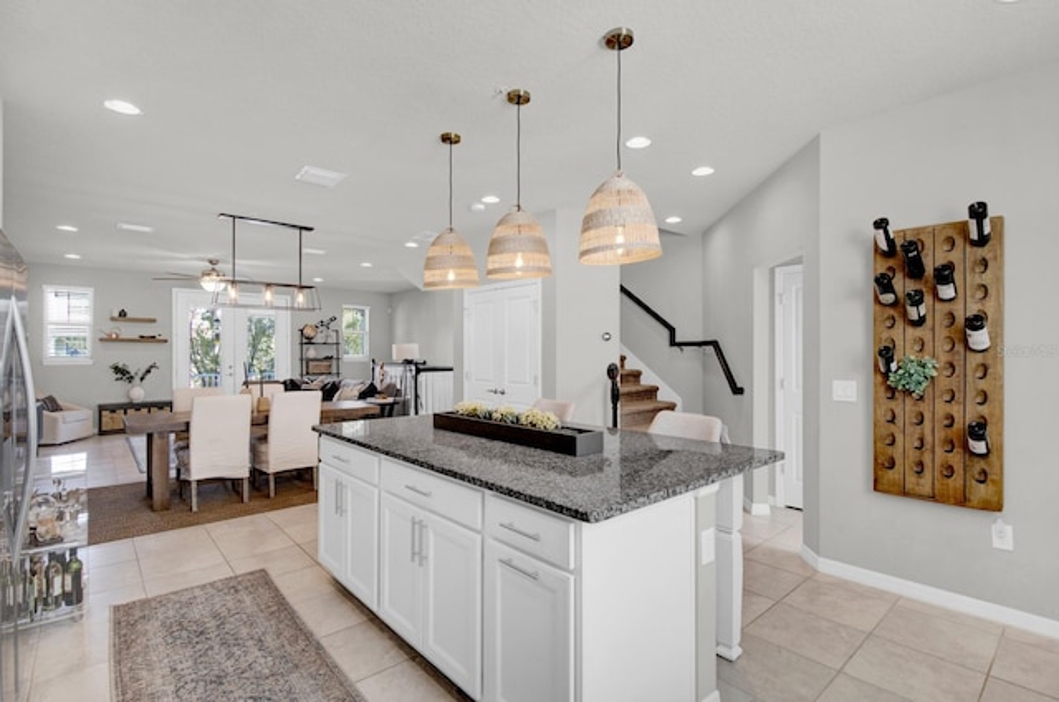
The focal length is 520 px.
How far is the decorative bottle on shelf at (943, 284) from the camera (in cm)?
263.7
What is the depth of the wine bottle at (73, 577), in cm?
259.4
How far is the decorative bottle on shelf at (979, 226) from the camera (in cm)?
251.9
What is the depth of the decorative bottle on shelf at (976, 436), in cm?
256.1
